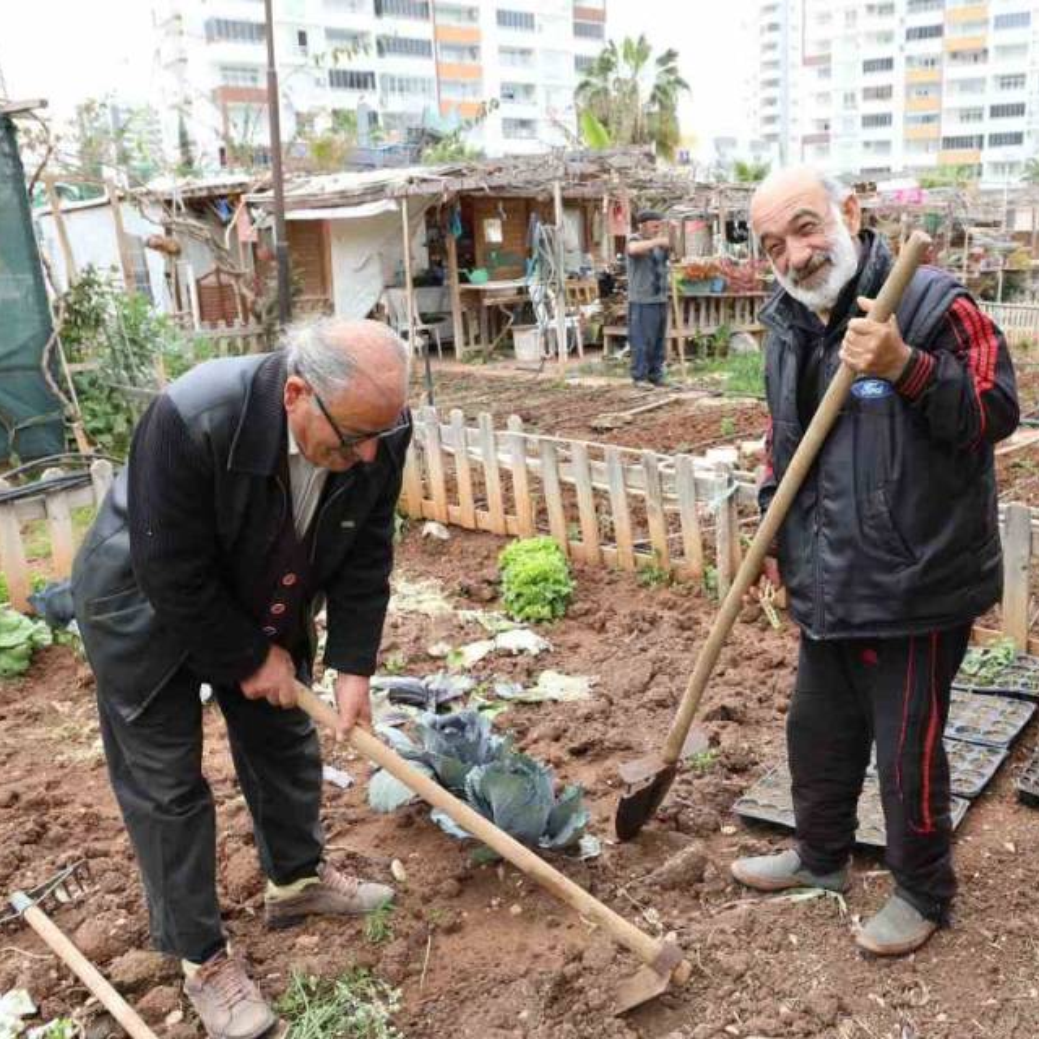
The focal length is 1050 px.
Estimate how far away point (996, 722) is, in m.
3.840
